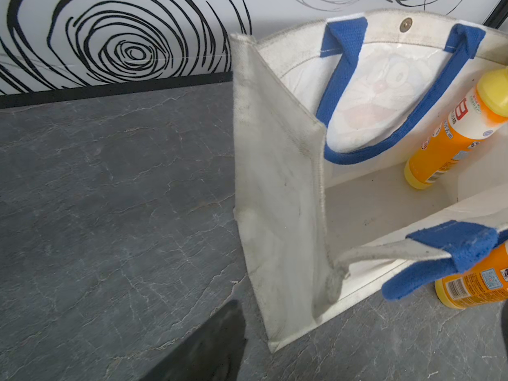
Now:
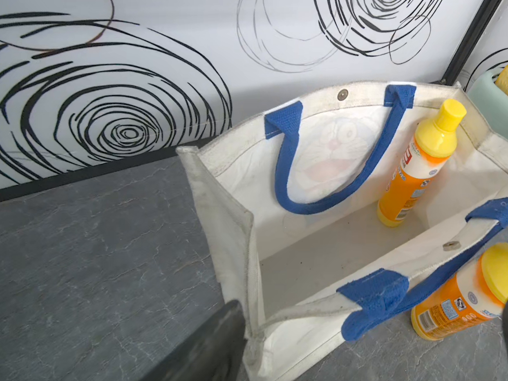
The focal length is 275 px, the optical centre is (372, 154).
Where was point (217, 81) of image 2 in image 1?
[239, 6]
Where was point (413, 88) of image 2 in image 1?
[482, 32]
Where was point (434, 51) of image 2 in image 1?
[469, 11]
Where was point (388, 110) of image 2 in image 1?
[447, 56]
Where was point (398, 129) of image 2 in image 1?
[453, 82]
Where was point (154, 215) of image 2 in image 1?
[165, 148]
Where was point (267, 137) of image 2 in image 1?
[322, 55]
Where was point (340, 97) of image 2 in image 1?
[402, 28]
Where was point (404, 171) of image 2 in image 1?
[453, 127]
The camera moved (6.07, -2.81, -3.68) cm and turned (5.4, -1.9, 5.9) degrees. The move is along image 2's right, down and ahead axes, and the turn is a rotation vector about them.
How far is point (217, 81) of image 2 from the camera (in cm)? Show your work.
Same point in image 1: (239, 6)
Lens distortion: small, but non-square pixels can throw off triangulation
Depth ≈ 45.0 cm
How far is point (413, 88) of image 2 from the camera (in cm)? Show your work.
Same point in image 1: (482, 32)
Lens distortion: small, but non-square pixels can throw off triangulation
Depth ≈ 32.1 cm
